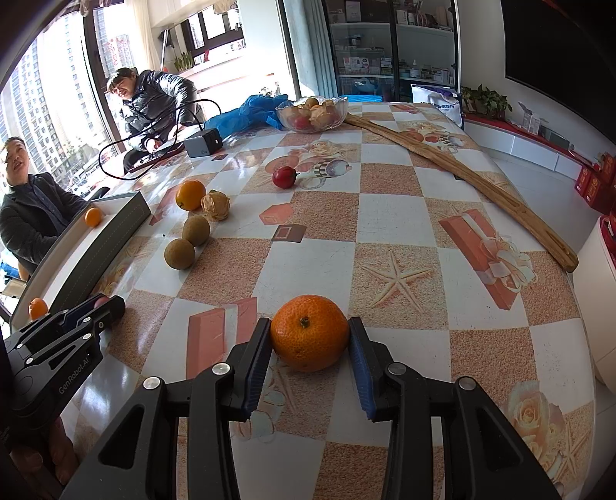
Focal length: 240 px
Looking through the camera, the tangerine at (310, 333) is about ten centimetres away.
Looking through the camera, the blue plastic bag at (246, 110) is about thirty-eight centimetres away.
Looking through the camera, pixel (314, 348) is about ten centimetres away.
Looking through the camera, pixel (114, 195) is about twenty-six centimetres away.
Looking through the camera, pixel (293, 286) is about fifteen centimetres away.
Looking through the camera, pixel (370, 70) is about one hundred twenty-eight centimetres away.
Along the optical axis, pixel (255, 121) lies beyond the long wooden stick at (461, 173) by twenty-one centimetres.
